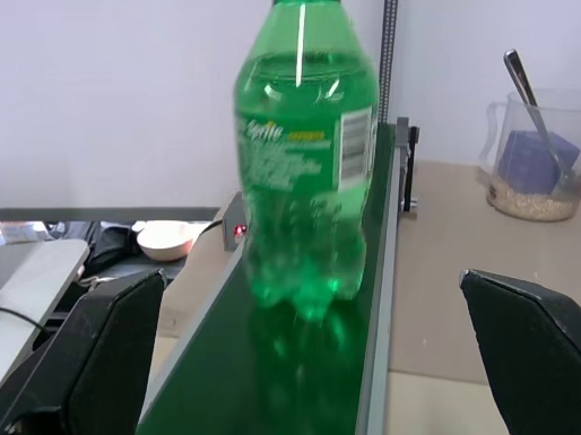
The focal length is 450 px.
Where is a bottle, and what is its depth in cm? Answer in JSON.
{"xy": [306, 172], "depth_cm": 18.8}
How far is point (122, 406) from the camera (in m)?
0.08
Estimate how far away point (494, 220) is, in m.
0.47
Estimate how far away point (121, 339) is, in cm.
7.6
